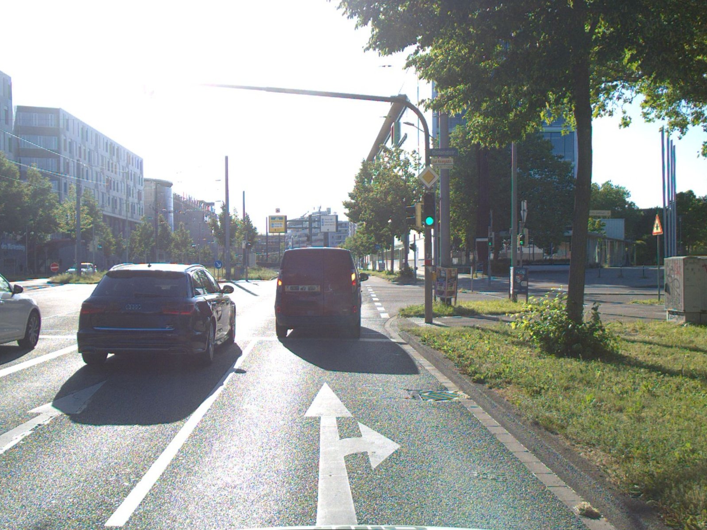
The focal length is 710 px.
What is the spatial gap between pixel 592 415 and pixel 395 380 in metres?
3.54

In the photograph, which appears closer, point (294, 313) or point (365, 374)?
point (365, 374)

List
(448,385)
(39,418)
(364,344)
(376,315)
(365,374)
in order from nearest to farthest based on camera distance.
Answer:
(39,418) → (448,385) → (365,374) → (364,344) → (376,315)

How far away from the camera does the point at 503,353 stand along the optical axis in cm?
1038

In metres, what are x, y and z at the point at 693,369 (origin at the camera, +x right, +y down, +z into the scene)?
(4.19, 1.24, 8.94)

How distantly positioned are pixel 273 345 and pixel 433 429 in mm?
6863

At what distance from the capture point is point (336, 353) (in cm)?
1202

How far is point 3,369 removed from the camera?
9.77 m

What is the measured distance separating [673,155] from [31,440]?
61839 mm

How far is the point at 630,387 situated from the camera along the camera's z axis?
25.3 ft

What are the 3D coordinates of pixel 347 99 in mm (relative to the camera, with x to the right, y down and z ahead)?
(-158, -3954, 17825)

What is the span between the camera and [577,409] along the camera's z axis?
21.3 feet

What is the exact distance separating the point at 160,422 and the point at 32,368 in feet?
13.2

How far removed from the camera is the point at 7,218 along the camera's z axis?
75.2 m

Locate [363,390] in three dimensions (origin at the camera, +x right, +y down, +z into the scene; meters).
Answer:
(0.12, 1.45, 8.66)

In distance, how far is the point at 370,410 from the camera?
741cm

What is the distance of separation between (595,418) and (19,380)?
6.96 m

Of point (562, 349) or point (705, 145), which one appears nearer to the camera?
point (562, 349)

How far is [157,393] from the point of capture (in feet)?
27.4

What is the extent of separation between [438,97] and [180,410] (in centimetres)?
842

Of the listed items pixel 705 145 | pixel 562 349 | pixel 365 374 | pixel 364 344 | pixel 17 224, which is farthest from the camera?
pixel 17 224

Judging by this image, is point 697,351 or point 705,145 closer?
point 697,351

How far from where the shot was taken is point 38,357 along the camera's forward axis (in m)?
11.1
